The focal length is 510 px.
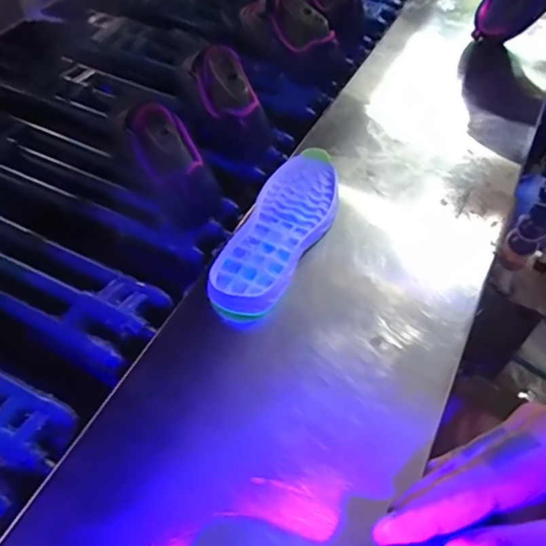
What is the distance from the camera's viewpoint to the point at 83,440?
387mm

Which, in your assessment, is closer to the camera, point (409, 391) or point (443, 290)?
point (409, 391)

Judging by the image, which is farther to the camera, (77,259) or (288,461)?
(77,259)

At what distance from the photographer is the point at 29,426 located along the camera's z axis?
42.8 cm

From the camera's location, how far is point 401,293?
0.463 metres

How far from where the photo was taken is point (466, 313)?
44.7cm

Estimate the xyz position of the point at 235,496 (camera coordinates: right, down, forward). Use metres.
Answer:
(-0.027, 0.159, 0.360)

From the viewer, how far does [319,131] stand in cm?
61.8

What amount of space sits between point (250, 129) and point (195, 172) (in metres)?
0.097

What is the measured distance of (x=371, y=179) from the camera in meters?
0.556

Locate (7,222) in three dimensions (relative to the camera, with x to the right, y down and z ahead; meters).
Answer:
(-0.299, -0.057, 0.568)

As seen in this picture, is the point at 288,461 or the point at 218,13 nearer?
the point at 288,461

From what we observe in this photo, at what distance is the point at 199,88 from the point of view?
2.011 feet

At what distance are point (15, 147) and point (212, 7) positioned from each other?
401 millimetres

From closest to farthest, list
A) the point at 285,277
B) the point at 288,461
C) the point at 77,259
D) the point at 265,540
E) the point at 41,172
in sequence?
the point at 265,540 → the point at 288,461 → the point at 285,277 → the point at 77,259 → the point at 41,172

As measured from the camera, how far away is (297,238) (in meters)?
0.491

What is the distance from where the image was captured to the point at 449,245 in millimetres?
495

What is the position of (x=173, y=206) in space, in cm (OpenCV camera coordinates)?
(-10.4, -6.9, 52.9)

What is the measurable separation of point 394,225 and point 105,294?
0.996 ft

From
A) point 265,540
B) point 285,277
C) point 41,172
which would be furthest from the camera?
point 41,172

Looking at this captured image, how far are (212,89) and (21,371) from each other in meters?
0.367

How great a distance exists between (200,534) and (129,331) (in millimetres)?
206

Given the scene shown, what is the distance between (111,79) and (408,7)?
0.475m
